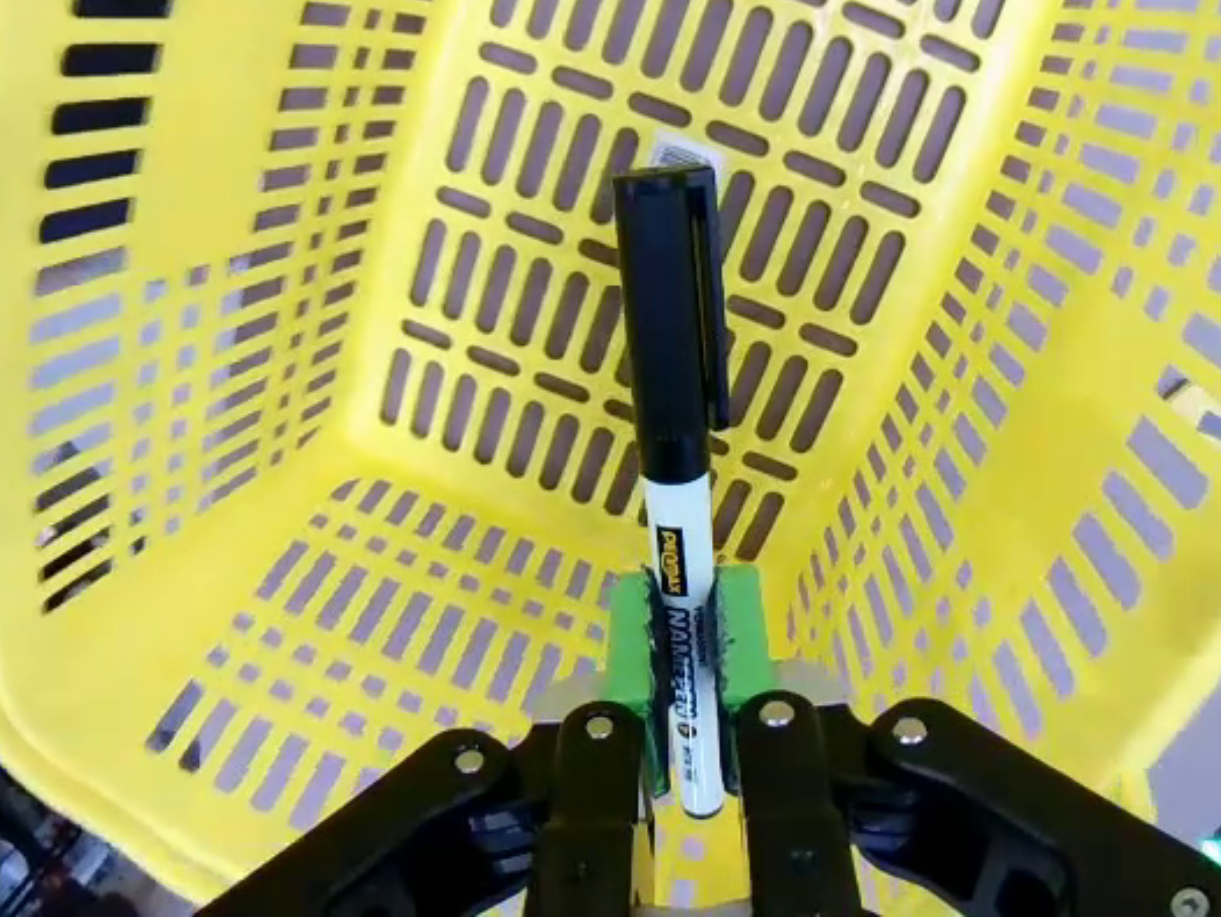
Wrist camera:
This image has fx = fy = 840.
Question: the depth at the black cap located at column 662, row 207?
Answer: 0.116 meters

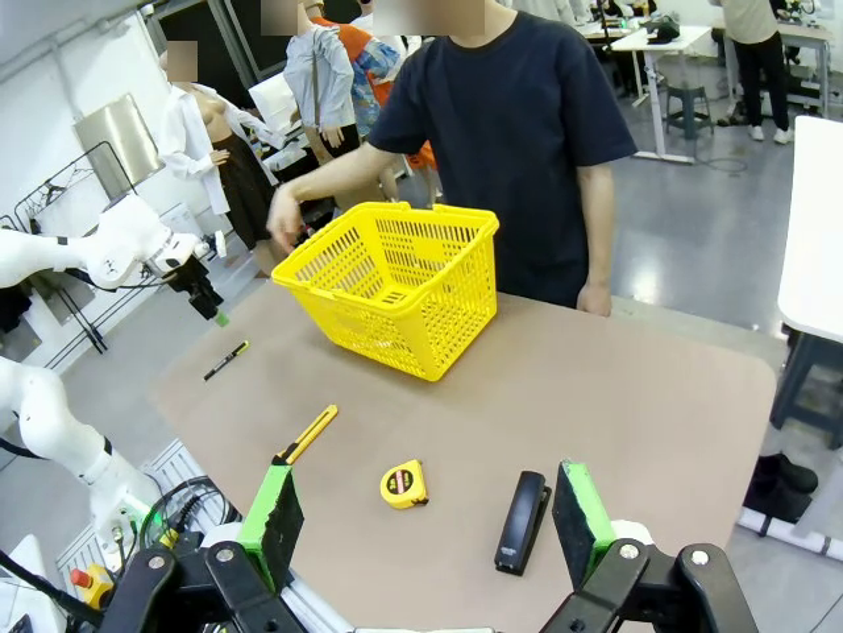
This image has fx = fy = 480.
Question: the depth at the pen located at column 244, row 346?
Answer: 1.040 meters

